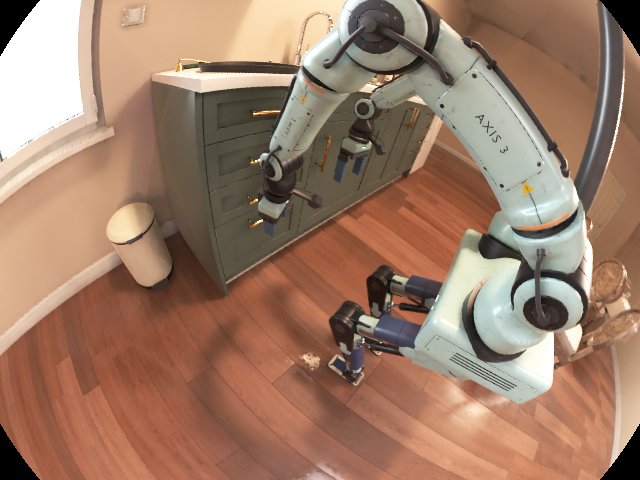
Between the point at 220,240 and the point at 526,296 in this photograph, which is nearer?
the point at 526,296

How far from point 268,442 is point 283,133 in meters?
0.970

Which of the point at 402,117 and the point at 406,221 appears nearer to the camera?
the point at 402,117

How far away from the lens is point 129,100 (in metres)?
0.542

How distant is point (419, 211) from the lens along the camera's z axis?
187.8 centimetres

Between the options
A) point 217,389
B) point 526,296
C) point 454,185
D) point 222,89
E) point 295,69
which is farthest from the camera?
point 454,185

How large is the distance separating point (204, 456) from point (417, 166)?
3.045 metres

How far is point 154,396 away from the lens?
1.844 feet

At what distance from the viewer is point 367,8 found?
105 mm

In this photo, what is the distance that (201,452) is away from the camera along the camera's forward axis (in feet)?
1.542

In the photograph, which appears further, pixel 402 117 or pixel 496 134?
pixel 402 117

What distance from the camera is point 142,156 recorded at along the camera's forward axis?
0.752 meters

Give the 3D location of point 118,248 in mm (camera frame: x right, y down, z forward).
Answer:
(-839, 35, 657)

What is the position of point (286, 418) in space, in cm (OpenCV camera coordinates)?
(-13.0, 69.1, 66.0)

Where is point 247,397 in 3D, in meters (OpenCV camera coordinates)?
(-0.284, 0.618, 0.688)

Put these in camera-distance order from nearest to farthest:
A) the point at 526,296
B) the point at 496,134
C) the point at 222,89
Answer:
the point at 496,134 → the point at 526,296 → the point at 222,89

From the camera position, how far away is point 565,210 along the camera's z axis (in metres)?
0.102

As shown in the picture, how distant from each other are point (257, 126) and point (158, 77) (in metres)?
0.489

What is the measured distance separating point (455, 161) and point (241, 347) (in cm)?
455.3

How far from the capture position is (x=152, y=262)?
80.6 centimetres

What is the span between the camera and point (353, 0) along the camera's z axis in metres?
0.107

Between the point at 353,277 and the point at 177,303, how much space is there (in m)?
0.935

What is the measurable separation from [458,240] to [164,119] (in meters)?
2.164
